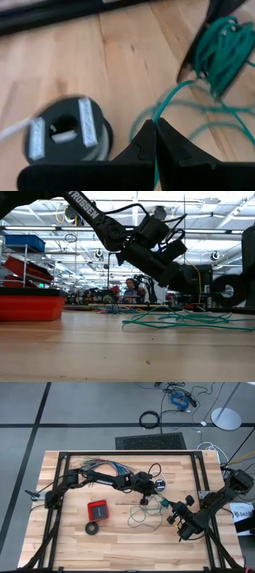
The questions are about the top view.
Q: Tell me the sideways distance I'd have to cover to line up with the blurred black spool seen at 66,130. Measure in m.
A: Left: 0.073 meters.
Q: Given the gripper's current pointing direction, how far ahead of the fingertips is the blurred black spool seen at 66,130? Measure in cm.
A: 3.3 centimeters.
